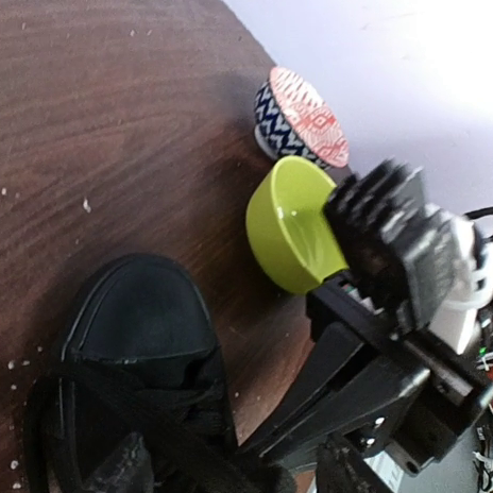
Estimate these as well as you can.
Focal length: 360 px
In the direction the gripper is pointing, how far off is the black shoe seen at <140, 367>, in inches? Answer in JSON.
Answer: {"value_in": 1.8}
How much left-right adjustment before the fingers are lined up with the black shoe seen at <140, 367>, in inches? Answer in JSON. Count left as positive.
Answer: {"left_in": 1.5}
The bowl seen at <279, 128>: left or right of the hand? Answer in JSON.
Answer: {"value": "right"}
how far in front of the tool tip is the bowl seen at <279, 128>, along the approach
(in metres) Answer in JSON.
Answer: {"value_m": 0.247}
